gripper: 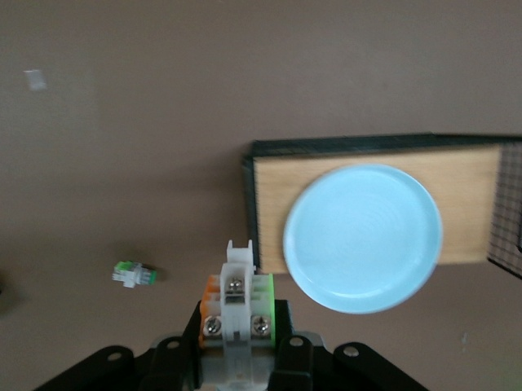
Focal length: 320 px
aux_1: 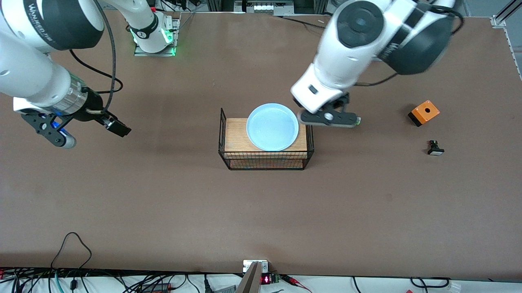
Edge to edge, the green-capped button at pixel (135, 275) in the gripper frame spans 0.042 metres.
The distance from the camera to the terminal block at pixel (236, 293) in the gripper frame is 0.124 metres.
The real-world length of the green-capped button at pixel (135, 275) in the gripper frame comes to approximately 0.070 metres.
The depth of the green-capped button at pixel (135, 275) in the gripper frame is 0.531 metres.
